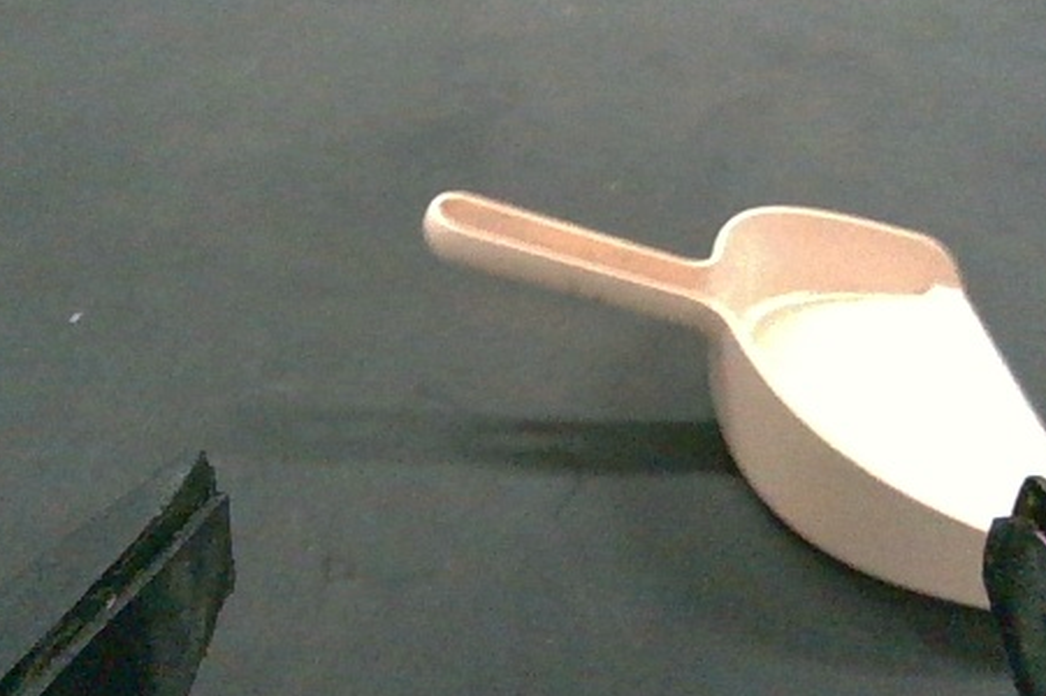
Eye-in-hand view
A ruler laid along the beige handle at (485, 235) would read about 0.121 metres.
